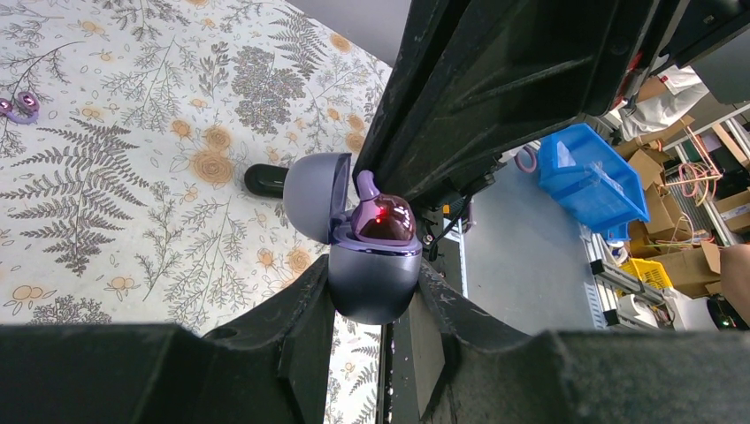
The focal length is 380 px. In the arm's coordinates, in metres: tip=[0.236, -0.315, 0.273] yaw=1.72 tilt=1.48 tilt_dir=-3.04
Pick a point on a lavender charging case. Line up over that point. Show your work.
Lavender charging case: at (373, 268)
Spot straight below the gripper: (216, 377)
Offset right in the image ≈ -0.021 m, after correcting for the viewing angle (in raw pixels, the point is right of the landing spot)
Offset up in the image ≈ -0.022 m, after correcting for the viewing angle (in raw pixels, the point is above the landing spot)
Image right, in the arm's axes = (cos(yaw), sin(yaw)) = (cos(1.72), sin(1.72)) = (-0.149, 0.989)
Image up, in the arm's axes = (-sin(yaw), cos(yaw)) = (-0.989, -0.149)
Move = offset right × image right + offset up × image up = -0.021 × (-0.149, 0.989) + (-0.022) × (-0.989, -0.149) = (0.025, -0.017) m
Goal = tip + move = (0.236, -0.315) + (0.025, -0.017) = (0.261, -0.332) m
Distance to move = √(0.025² + (-0.017)²) = 0.030 m
Already lined up (within 0.02 m)? 0.030 ≥ 0.02, so no
